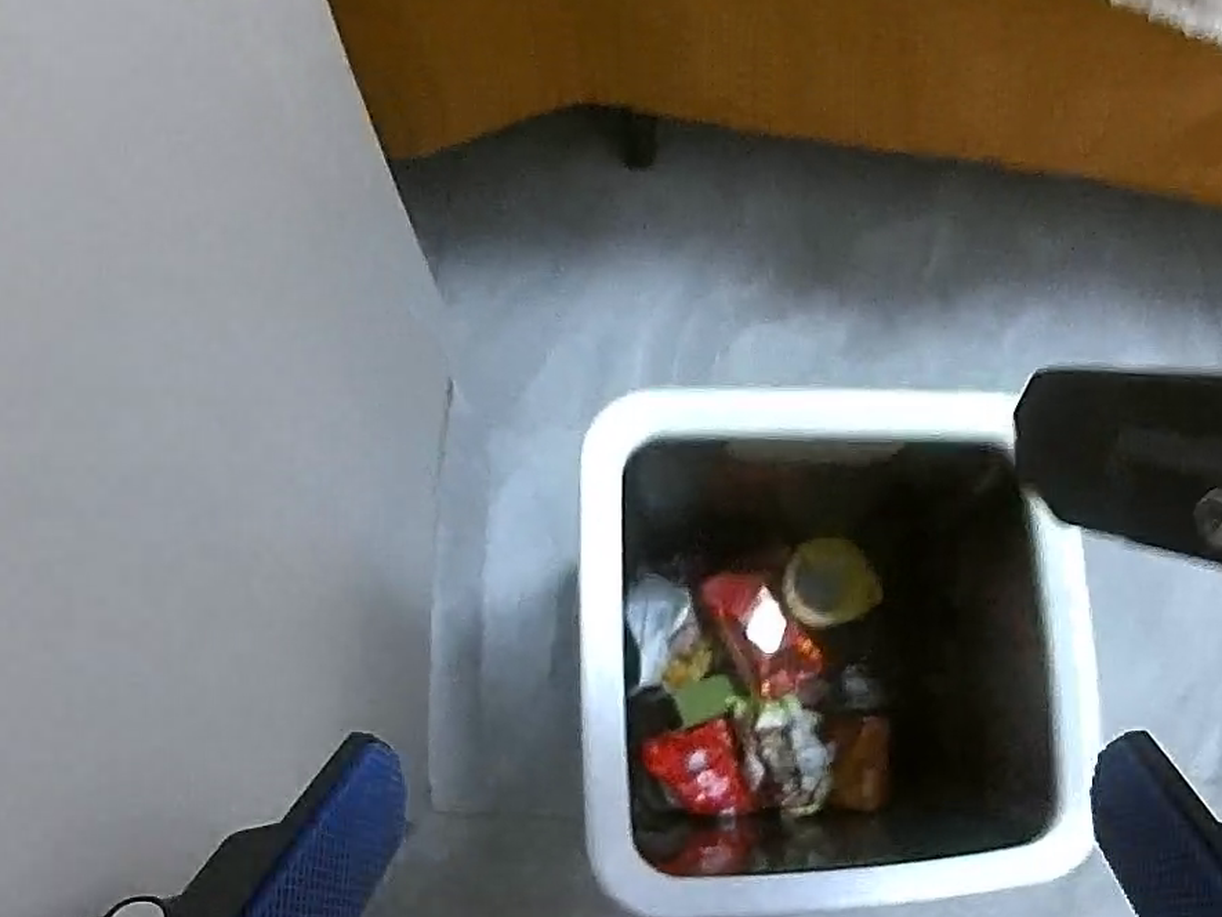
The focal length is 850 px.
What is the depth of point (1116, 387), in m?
0.08
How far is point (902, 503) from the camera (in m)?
0.45
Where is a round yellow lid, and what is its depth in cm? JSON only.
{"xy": [831, 583], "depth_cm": 53.6}
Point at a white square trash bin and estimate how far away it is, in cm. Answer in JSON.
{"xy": [604, 670], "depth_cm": 31.5}
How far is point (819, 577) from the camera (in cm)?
53.6
